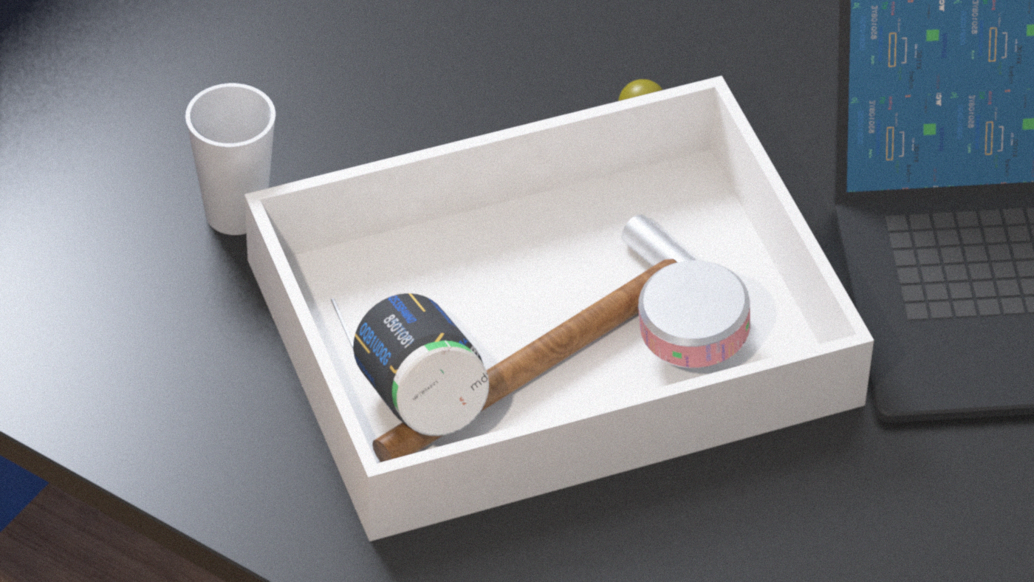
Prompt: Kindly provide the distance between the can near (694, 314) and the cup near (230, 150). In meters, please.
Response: It comes to 0.38 meters.

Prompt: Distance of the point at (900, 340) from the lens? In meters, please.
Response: Looks like 2.84 meters.

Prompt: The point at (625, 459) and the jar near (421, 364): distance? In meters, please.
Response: roughly 0.18 meters

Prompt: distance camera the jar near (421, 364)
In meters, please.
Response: Roughly 2.69 meters from the viewpoint.

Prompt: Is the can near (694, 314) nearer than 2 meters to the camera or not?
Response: No

